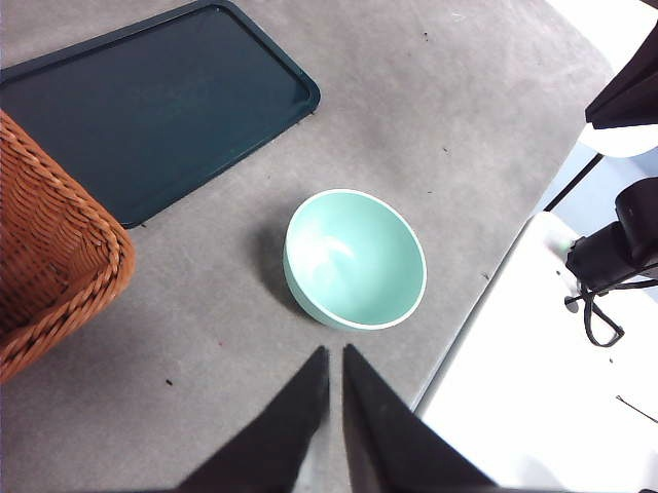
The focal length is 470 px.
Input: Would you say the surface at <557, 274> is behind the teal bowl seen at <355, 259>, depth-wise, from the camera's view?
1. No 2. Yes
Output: 2. Yes
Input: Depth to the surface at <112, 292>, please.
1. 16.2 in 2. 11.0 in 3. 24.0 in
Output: 2. 11.0 in
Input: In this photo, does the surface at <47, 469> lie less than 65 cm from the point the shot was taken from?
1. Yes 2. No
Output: 1. Yes
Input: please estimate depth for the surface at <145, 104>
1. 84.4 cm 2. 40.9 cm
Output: 2. 40.9 cm
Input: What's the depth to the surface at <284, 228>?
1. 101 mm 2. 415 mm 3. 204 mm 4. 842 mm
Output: 2. 415 mm
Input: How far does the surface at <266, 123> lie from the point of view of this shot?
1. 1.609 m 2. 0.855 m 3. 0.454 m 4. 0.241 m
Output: 3. 0.454 m
